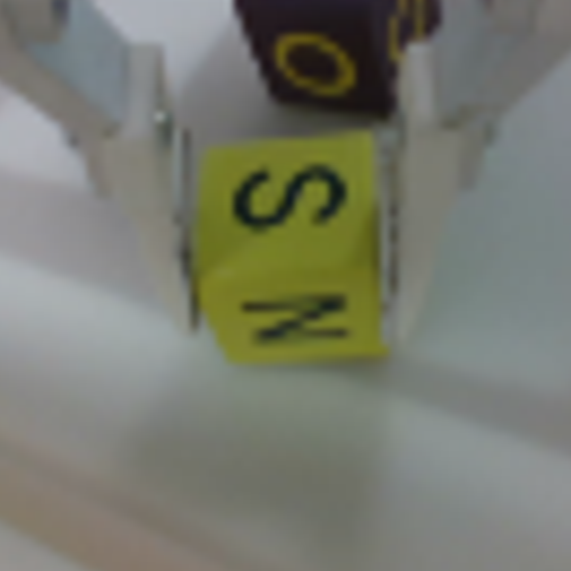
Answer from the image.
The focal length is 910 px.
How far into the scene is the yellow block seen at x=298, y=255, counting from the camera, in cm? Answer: 15.7 cm
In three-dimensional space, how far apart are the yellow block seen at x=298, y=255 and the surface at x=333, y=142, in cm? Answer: 2.4 cm
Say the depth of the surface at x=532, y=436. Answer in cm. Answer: 15.7 cm
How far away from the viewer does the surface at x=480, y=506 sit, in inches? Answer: 6.0 in
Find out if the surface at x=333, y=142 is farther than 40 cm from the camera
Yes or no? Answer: no
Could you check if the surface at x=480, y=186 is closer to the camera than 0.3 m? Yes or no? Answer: yes
